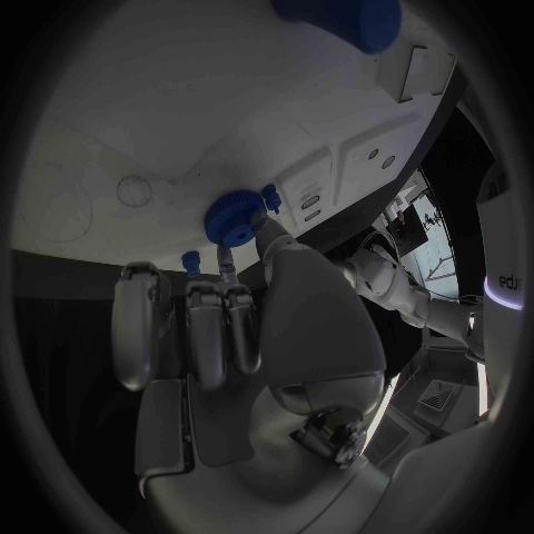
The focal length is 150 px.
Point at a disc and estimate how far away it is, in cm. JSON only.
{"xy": [234, 217], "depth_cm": 12.2}
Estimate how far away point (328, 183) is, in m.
0.14
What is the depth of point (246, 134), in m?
0.07
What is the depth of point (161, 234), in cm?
11.3
